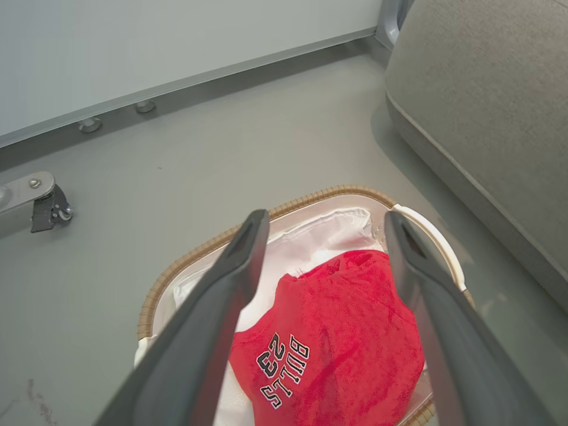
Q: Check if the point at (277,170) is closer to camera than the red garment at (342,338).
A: no
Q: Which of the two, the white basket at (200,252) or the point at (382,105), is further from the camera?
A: the point at (382,105)
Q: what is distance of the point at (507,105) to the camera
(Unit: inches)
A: about 11.7 in
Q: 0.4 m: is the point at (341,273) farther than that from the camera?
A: no
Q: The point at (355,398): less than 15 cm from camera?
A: no
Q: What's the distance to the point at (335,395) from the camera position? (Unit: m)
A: about 0.262 m
